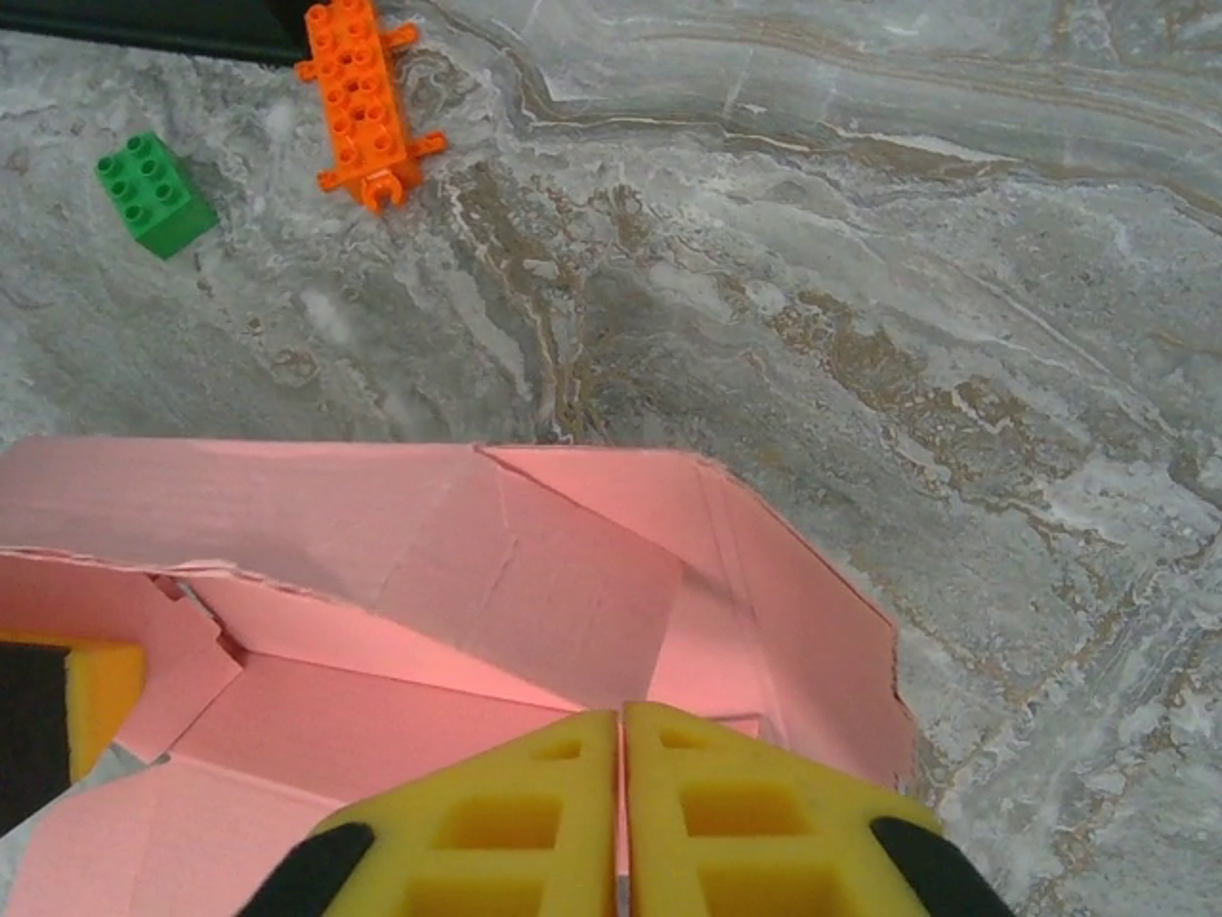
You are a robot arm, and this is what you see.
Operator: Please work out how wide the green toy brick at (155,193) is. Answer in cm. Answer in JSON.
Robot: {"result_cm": 3.3}
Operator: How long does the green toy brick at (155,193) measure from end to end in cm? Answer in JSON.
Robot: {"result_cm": 5.2}
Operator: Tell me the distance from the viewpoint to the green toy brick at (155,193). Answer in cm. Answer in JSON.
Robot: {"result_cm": 32.7}
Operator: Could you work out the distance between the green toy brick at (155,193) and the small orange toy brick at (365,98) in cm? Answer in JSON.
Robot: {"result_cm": 10.2}
